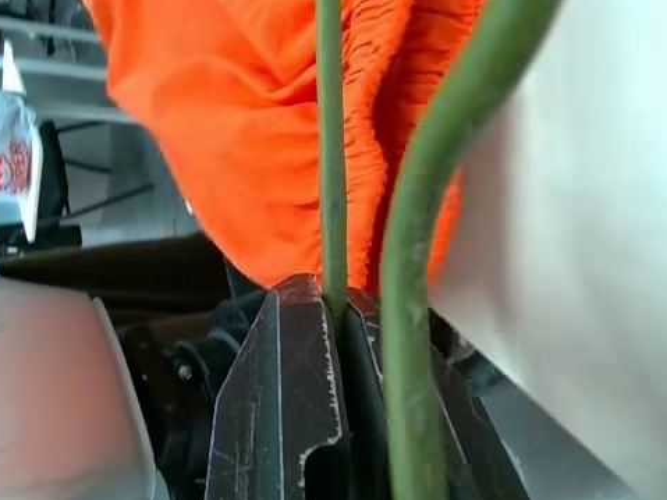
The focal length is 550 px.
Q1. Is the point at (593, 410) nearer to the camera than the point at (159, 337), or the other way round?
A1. The point at (593, 410), by the look of it.

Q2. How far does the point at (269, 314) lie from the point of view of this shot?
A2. The camera is 7.6 cm from the point at (269, 314).

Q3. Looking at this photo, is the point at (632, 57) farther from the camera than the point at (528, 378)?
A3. No.

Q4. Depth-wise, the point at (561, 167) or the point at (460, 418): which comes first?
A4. The point at (460, 418) sits closer.

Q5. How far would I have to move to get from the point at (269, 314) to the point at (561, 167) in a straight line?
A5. About 7.6 cm, straight-line.

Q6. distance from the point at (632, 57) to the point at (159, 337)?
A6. roughly 28.1 cm

